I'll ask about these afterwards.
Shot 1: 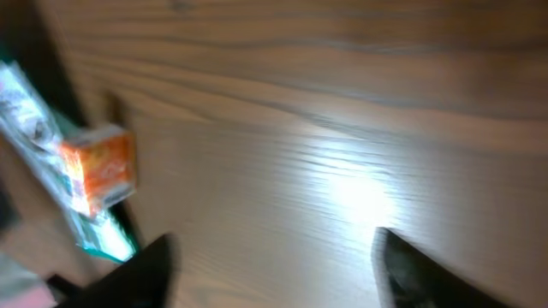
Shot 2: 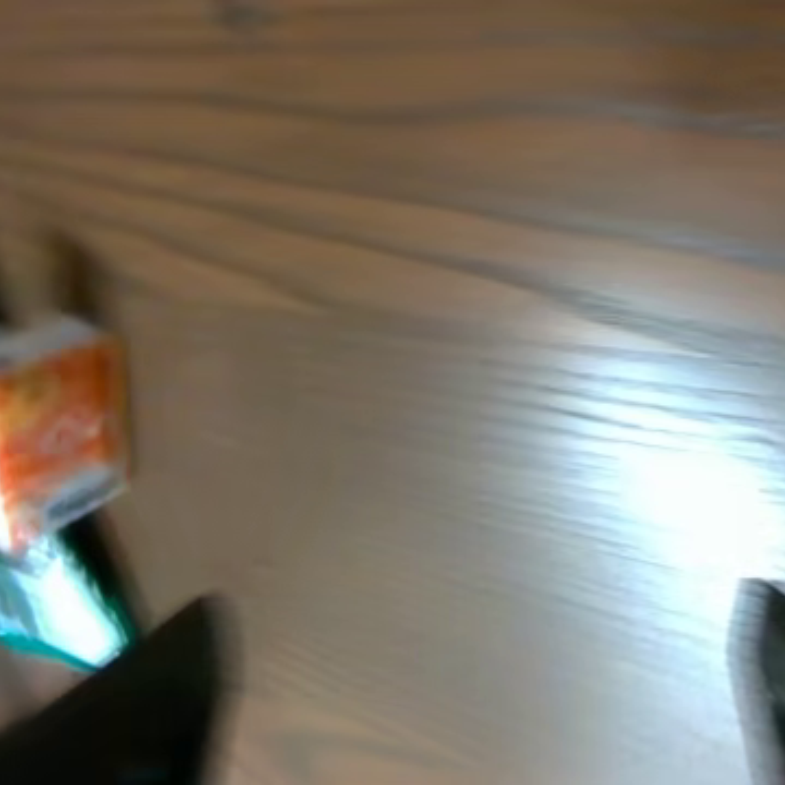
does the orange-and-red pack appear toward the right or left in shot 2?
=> left
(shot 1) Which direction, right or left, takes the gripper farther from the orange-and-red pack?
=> right
